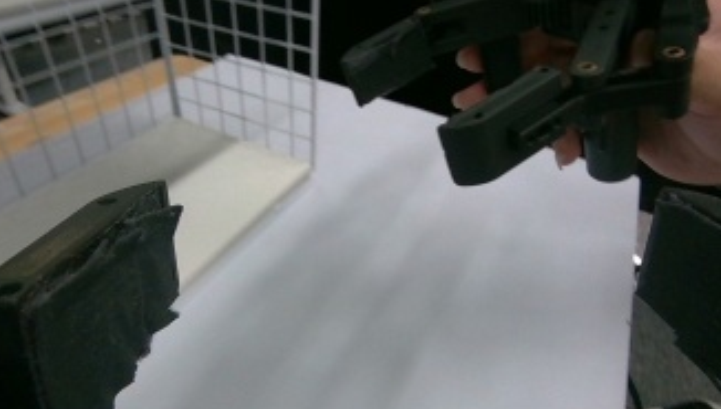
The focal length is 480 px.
depth of the spot at pixel [264, 153]:
17 in.
depth of the spot at pixel [359, 189]:
16 in.
depth of the spot at pixel [211, 166]:
16 in.
depth of the spot at pixel [299, 392]:
11 in.
depth of the spot at pixel [359, 213]:
15 in.
